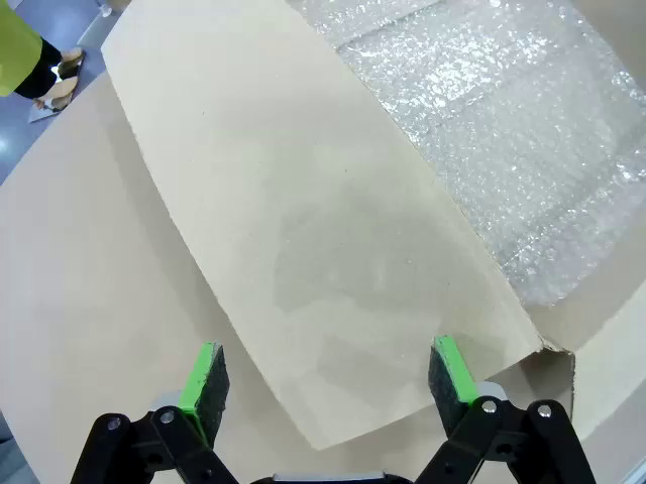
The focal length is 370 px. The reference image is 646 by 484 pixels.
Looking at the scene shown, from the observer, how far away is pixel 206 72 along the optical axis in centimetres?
18.4

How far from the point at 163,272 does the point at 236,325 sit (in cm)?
10.5

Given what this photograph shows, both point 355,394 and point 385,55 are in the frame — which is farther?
point 385,55

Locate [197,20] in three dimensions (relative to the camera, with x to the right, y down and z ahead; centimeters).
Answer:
(-7.7, -14.0, 18.7)

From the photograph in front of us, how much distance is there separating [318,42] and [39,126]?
1899mm

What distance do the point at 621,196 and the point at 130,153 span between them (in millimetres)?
392

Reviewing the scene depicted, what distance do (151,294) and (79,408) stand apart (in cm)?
14.2

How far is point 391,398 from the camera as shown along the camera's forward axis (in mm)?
160

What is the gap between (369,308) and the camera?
16.0 cm

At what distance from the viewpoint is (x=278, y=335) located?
0.586 feet

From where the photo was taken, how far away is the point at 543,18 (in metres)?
0.229

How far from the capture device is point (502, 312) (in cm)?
13.8

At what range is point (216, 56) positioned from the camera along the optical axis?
0.182m

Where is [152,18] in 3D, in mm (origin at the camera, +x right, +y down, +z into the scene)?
(-120, -161, 203)

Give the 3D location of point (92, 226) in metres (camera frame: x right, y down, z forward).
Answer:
(-0.197, -0.018, 0.270)

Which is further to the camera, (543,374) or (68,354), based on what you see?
(68,354)

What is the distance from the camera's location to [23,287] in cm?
27.5

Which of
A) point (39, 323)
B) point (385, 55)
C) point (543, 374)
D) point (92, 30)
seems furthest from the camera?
point (92, 30)

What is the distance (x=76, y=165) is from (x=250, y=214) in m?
0.225

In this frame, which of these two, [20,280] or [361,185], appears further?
[20,280]

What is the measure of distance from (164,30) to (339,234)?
18.3 centimetres

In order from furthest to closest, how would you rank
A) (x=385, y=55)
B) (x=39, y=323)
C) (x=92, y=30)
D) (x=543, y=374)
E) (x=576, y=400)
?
(x=92, y=30)
(x=39, y=323)
(x=385, y=55)
(x=543, y=374)
(x=576, y=400)

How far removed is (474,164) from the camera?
229mm
